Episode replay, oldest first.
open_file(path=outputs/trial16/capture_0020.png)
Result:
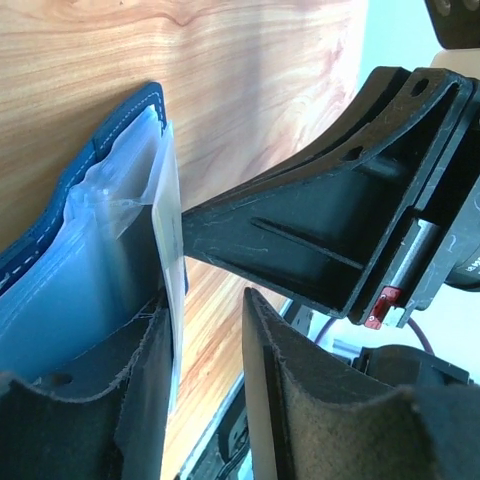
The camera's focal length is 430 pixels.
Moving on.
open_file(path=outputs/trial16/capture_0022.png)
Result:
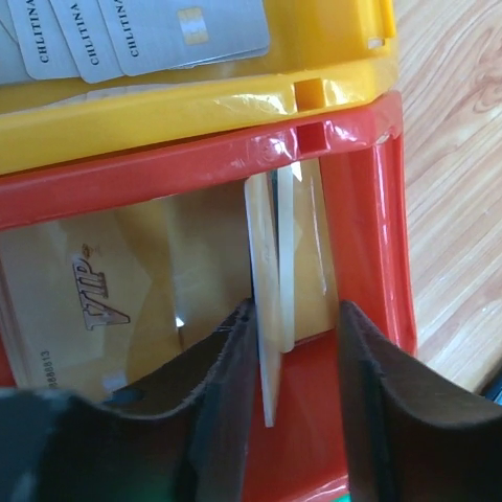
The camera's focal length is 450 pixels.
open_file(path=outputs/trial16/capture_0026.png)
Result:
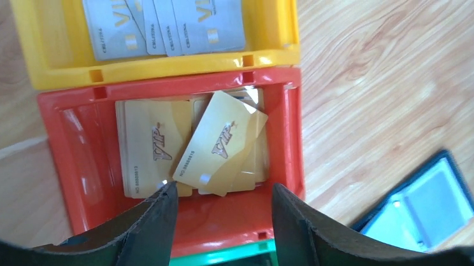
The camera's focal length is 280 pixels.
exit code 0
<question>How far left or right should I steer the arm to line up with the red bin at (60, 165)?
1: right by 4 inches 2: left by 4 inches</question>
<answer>2</answer>
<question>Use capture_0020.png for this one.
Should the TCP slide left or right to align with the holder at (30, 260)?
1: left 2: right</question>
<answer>1</answer>
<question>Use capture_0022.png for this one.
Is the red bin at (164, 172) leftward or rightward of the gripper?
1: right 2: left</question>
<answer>2</answer>
